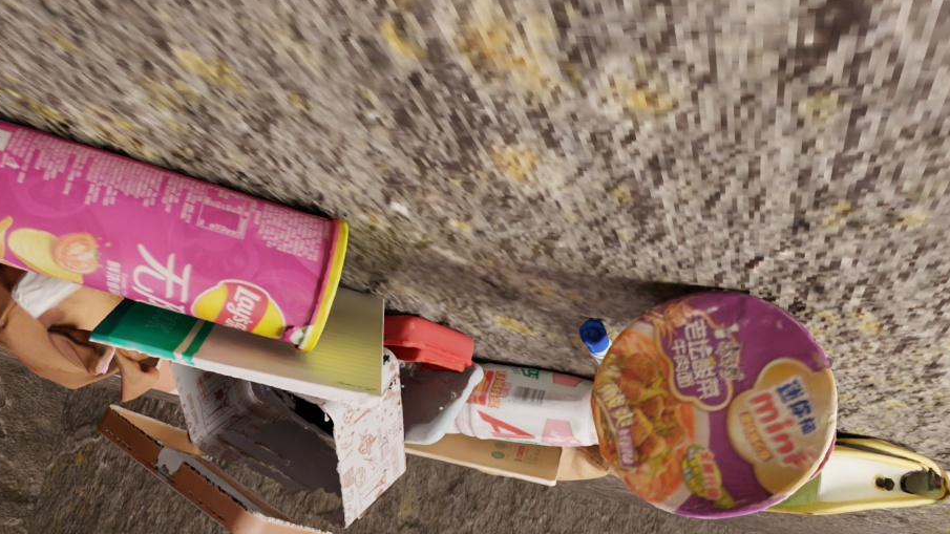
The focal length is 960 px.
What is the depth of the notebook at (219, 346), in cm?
57.2
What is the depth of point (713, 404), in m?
0.46
